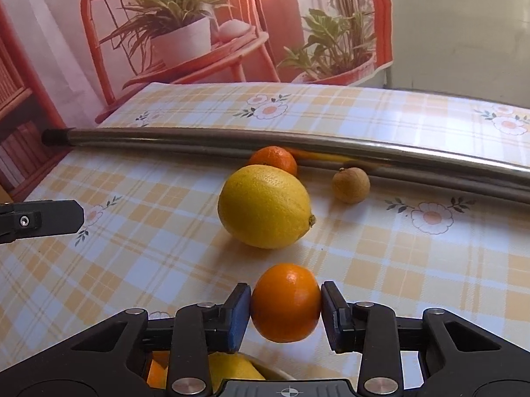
> Would the orange at [284, 308] need a longer hook than the lemon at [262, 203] to pull it in to the camera?
no
> If you rotated this photo by 180 degrees, would the lemon be the lower of the two, compared with the orange at [284, 308]?
yes
> Compared with the lemon, does the orange at [284, 308] need the focus ring turned more toward minimum focus?
yes
